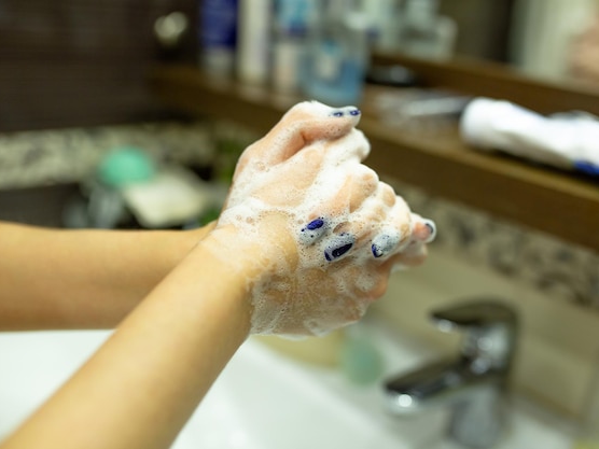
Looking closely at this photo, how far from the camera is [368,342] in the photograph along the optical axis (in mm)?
851

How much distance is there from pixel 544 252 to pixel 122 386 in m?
0.57

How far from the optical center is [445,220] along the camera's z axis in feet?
2.76

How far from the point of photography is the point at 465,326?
655mm

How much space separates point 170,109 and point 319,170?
2.31 ft

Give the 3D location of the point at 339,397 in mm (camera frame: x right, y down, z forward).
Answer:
(52, 222, 780)

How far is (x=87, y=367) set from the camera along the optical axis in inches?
13.1

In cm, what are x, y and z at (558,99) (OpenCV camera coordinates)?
(28, -14, 66)

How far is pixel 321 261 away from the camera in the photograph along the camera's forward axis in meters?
0.43

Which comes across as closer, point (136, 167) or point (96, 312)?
point (96, 312)

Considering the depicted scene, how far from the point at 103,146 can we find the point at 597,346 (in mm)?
793

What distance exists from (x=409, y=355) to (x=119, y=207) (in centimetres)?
49

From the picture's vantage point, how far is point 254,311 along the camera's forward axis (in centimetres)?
41

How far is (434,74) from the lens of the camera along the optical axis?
0.83 m

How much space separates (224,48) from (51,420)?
30.6 inches

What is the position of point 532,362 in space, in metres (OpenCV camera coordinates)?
(0.30, 0.17, 0.77)

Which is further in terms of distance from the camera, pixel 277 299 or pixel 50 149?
pixel 50 149

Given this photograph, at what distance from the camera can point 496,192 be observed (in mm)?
559

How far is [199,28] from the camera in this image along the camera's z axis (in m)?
1.04

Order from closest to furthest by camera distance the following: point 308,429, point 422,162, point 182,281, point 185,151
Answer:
point 182,281 → point 422,162 → point 308,429 → point 185,151

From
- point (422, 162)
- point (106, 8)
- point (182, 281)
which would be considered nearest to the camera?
point (182, 281)

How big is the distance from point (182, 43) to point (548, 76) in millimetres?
612

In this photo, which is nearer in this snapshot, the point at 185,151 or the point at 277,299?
the point at 277,299
